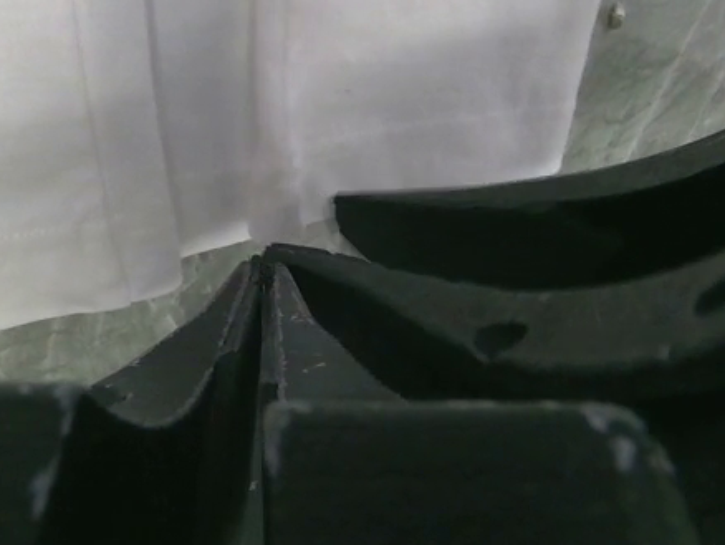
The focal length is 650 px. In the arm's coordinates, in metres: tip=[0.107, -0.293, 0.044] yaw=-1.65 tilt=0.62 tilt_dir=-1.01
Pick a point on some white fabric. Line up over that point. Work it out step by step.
White fabric: at (76, 37)
Where the gripper would land: (204, 208)
Offset right in the image ≈ -0.026 m
Offset up in the image ≈ 0.051 m
Image right, in the arm's axes = (cos(yaw), sin(yaw)) = (cos(-1.65), sin(-1.65)) = (-0.079, -0.997)
Image up, in the arm's axes = (-sin(yaw), cos(yaw)) = (0.997, -0.079)
Move = offset right × image right + offset up × image up = -0.026 × (-0.079, -0.997) + 0.051 × (0.997, -0.079) = (0.053, 0.022) m
New position = tip + move = (0.107, -0.293) + (0.053, 0.022) = (0.160, -0.271) m
Distance to move = √(0.053² + 0.022²) = 0.057 m
Lined up before moving (within 0.02 m)? 0.057 ≥ 0.02, so no
